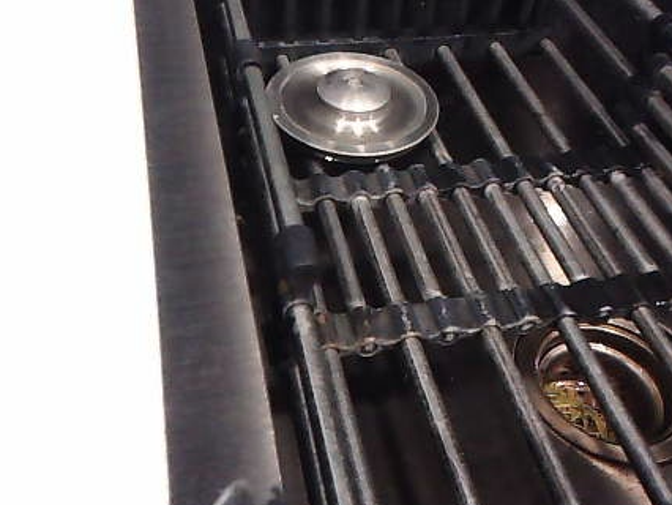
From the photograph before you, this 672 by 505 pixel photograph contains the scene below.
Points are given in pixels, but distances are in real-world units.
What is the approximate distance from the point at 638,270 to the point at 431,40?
7.16 inches

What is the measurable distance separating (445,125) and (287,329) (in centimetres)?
20.1

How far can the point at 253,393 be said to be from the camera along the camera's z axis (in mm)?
170

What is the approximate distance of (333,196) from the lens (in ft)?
1.06

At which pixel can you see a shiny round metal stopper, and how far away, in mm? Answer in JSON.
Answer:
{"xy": [352, 106], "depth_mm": 342}

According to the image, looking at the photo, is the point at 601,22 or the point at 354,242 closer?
the point at 354,242

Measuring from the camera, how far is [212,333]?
18.1 centimetres

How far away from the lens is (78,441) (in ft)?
0.54

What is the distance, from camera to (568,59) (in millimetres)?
418

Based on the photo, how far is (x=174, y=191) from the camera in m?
0.22

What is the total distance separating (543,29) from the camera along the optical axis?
0.42m

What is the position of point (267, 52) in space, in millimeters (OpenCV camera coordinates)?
(-38, -111, 394)

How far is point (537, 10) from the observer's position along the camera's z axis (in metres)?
0.41

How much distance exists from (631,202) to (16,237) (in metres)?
0.27

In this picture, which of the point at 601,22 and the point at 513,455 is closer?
the point at 513,455

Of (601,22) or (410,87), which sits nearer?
(410,87)

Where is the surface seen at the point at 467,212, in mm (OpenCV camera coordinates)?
(59, -18, 323)

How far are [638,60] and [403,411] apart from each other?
0.686 ft

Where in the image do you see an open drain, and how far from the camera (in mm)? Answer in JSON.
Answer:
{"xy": [638, 385], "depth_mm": 281}
